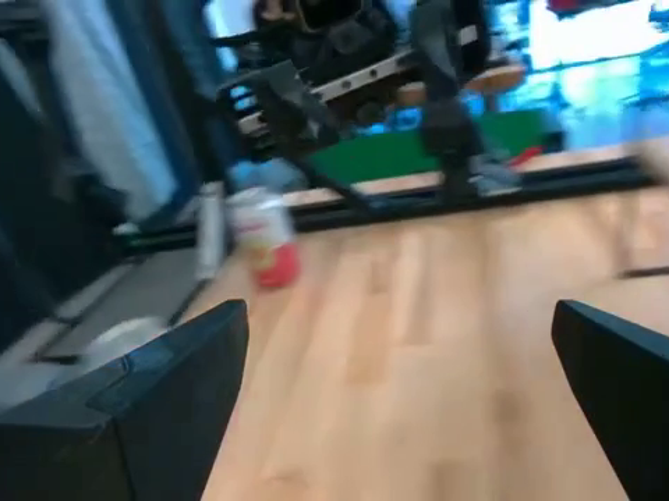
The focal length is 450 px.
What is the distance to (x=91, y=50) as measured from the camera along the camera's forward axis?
2.81 metres

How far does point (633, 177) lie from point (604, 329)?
2.070 ft

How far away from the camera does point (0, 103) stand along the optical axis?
227.0cm

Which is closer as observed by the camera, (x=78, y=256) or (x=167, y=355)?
(x=167, y=355)

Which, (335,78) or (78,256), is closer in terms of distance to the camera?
(335,78)

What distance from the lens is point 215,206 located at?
0.70 meters

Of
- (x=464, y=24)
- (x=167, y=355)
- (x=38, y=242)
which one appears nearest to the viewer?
(x=167, y=355)

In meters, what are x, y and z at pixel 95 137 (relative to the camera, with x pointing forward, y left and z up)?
(2.778, 1.403, 0.670)

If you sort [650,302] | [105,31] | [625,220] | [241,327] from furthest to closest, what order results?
1. [105,31]
2. [625,220]
3. [650,302]
4. [241,327]

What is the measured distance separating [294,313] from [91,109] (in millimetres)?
2772

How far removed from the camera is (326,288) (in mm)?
567

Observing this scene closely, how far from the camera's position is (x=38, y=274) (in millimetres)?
2377

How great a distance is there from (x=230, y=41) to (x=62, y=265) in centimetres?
259.1

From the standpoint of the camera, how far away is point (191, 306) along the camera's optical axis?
611 mm

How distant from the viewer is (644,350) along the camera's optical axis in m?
0.07

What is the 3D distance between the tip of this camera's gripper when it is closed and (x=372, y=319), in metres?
0.39

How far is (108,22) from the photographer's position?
2945mm

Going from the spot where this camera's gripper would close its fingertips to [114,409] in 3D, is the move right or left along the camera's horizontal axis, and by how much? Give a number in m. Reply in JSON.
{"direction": "left", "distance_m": 0.048}

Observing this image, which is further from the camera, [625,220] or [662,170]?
[625,220]

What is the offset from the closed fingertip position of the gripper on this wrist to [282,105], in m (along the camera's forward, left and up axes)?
(0.158, 0.049, 0.103)

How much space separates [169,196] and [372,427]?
10.643 feet

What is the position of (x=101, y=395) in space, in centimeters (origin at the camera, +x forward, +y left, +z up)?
(6.6, 3.2, -2.0)

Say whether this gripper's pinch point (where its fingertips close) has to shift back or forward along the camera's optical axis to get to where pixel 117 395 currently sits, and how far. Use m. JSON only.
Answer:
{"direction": "back", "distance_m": 0.043}

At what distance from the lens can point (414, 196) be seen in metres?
0.70

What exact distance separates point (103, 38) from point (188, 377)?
134.42 inches

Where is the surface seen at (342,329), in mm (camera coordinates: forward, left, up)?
(487, -9, -84)

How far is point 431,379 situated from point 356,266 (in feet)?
0.76
